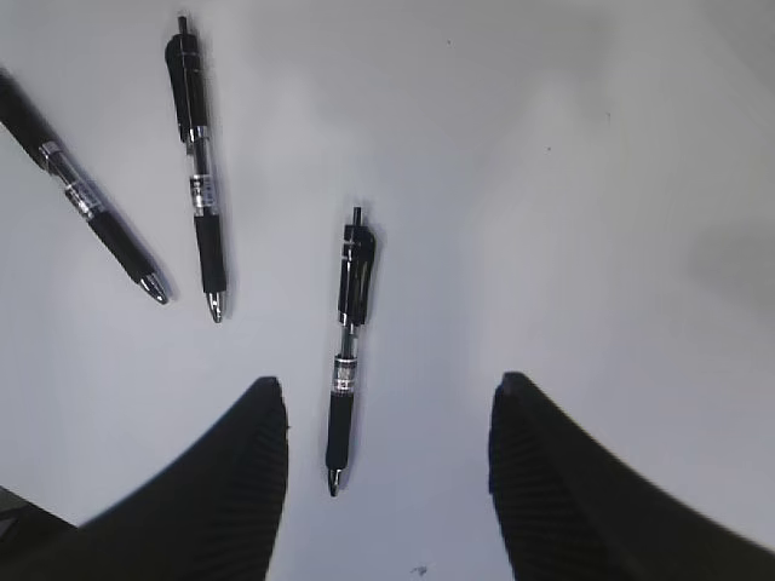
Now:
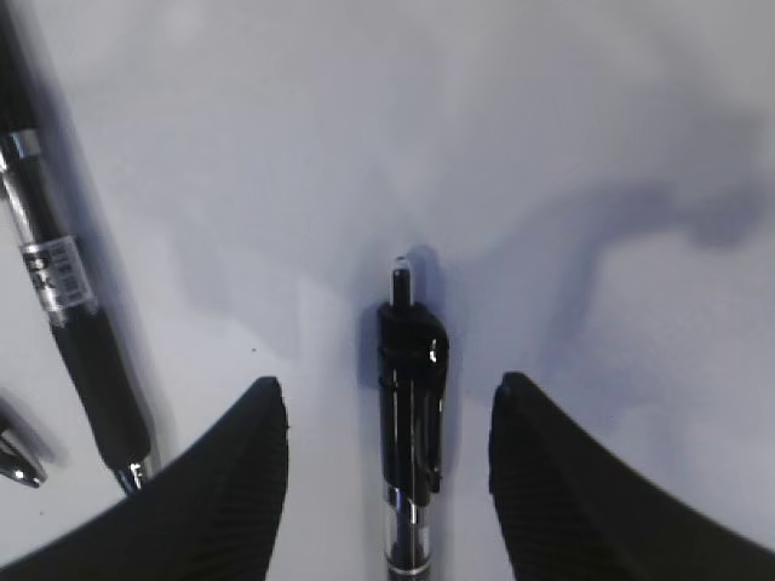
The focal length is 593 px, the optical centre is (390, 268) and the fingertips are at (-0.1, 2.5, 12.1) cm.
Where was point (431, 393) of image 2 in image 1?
[367, 263]
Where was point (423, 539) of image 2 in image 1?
[354, 345]
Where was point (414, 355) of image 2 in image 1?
[359, 243]
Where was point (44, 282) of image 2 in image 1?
[198, 192]
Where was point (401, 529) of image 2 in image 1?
[344, 336]
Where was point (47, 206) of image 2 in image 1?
[205, 159]
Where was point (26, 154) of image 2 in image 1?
[201, 136]
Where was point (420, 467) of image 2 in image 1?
[357, 301]
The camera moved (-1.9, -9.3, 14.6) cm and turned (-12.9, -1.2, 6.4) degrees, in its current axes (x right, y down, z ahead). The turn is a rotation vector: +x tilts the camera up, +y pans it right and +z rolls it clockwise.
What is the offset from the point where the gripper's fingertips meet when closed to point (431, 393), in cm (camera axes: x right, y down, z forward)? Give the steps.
Match in image 1: (367, 263)
Lens distortion: small
Without the rotation = (367, 263) rotated by (12.9, 1.2, -6.4) degrees = (371, 129)
Shift in y = 129 - 393 = -264 px
Pixels from centre = 129 - 268 = -139 px
Depth = (focal length · move down - pixels from centre · move ahead) / shift = (593 · (-9.3) - (-139) · 14.6) / (-264) = (-5514.9 - (-2029.4)) / (-264) = -3485.5 / (-264) = 13.2 cm
Right of the camera = (x - centre x) · depth / focal length = (431 - 390) · 13.2 / 593 = 0.9 cm
Down from the camera = (y - centre y) · depth / focal length = (393 - 268) · 13.2 / 593 = 2.8 cm
From the fingertips = (right, down, depth) - fingertips = (0.9, 2.8, 13.2) - (-0.1, 2.5, 12.1) = (1.0, 0.3, 1.1) cm
Between the fingers? maybe
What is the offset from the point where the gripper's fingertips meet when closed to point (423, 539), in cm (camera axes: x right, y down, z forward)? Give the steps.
Match in image 1: (354, 345)
Lens distortion: small
Without the rotation = (354, 345) rotated by (12.9, 1.2, -6.4) degrees = (368, 214)
Shift in y = 214 - 539 = -325 px
Pixels from centre = 214 - 268 = -54 px
Depth = (focal length · move down - pixels from centre · move ahead) / shift = (593 · (-9.3) - (-54) · 14.6) / (-325) = (-5514.9 - (-788.4)) / (-325) = -4726.5 / (-325) = 14.5 cm
Right of the camera = (x - centre x) · depth / focal length = (423 - 390) · 14.5 / 593 = 0.8 cm
Down from the camera = (y - centre y) · depth / focal length = (539 - 268) · 14.5 / 593 = 6.6 cm
From the fingertips = (right, down, depth) - fingertips = (0.8, 6.6, 14.5) - (-0.1, 2.5, 12.1) = (0.9, 4.1, 2.4) cm
Between the fingers? no
